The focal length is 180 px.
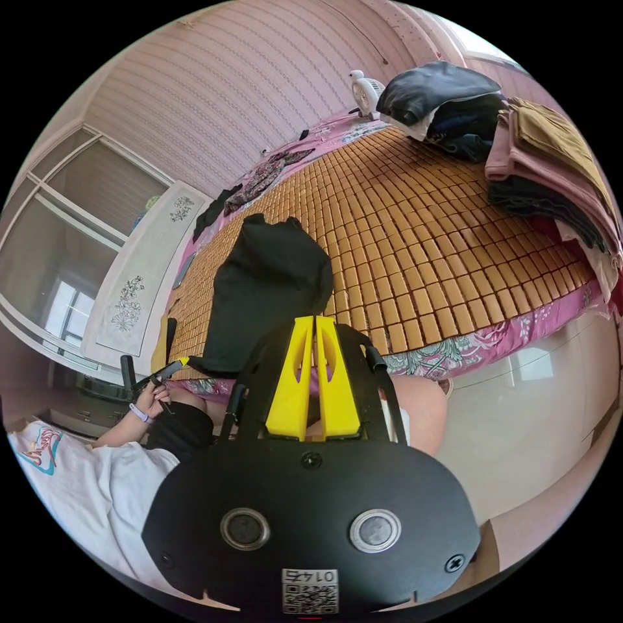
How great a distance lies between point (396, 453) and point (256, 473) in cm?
4.2

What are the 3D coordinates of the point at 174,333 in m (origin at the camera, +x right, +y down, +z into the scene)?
(-0.693, 0.077, 0.757)

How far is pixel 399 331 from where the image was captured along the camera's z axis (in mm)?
229

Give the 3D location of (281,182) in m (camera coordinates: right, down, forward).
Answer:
(-0.142, -0.634, 0.703)

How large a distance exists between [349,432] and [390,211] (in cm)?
37.8

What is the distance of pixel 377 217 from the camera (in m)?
0.32

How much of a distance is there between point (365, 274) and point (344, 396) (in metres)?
0.26

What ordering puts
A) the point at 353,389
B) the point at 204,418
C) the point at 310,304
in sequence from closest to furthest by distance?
the point at 353,389 < the point at 310,304 < the point at 204,418

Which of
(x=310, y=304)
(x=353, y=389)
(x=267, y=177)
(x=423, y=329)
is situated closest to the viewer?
(x=353, y=389)

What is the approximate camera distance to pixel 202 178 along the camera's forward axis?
1402 millimetres

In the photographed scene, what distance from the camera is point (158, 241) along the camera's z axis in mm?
1103

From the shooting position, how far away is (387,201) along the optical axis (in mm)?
316

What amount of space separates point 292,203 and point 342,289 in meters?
0.43

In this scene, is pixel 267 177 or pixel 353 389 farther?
pixel 267 177

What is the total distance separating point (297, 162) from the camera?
0.73 m

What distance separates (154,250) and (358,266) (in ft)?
5.29

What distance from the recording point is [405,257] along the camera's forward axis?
0.847 feet

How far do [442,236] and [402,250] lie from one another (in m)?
0.07

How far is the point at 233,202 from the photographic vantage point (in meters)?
0.88

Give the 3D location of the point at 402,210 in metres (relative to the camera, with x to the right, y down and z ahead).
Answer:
(0.174, -0.208, 0.291)

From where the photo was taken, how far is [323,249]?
36.7 centimetres

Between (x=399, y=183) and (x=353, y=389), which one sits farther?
(x=399, y=183)

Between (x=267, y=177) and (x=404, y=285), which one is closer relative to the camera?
(x=404, y=285)
